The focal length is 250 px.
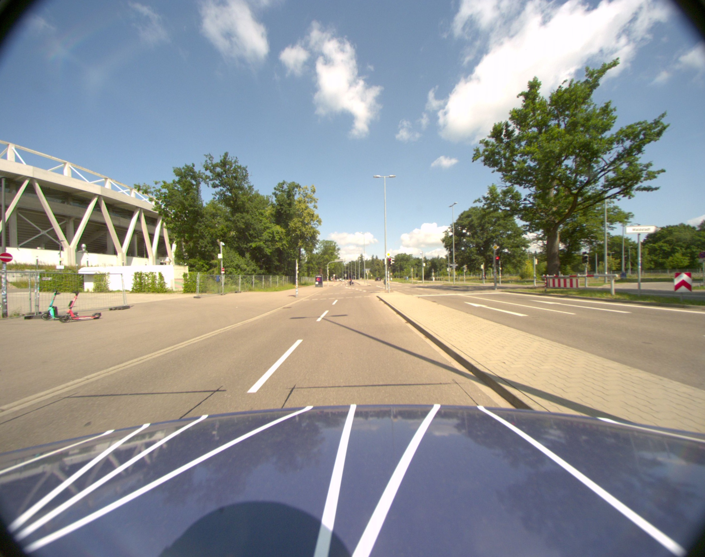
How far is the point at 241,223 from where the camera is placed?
3360 cm

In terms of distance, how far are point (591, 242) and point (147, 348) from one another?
1984 inches

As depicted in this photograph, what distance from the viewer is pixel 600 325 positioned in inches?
292

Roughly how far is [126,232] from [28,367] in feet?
307

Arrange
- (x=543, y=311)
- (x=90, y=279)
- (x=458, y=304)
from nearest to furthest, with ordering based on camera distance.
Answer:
(x=543, y=311) → (x=458, y=304) → (x=90, y=279)

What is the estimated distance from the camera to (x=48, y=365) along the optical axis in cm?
523

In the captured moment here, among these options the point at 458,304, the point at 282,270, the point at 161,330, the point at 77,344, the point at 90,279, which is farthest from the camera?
the point at 282,270

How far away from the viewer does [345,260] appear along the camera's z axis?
52.5 metres

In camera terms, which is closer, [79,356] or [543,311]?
[79,356]

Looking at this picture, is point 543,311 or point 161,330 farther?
point 543,311

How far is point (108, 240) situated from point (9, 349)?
83666 millimetres

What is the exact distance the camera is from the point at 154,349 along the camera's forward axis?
254 inches

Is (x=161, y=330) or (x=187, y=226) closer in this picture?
(x=161, y=330)

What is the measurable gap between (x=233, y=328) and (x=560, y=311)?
13.1 metres

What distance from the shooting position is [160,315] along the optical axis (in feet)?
40.4

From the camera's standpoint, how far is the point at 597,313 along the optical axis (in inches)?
369

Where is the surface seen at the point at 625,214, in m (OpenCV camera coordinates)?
(36.70, -8.97, 33.38)

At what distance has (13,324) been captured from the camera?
9.94 meters

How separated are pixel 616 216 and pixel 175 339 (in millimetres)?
49928

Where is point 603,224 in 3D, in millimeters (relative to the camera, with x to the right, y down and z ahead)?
(32494, -7431, 32261)

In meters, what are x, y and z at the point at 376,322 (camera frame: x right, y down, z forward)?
(0.83, 1.56, 9.29)

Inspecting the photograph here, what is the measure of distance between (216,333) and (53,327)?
690cm

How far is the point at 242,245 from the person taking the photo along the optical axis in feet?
114
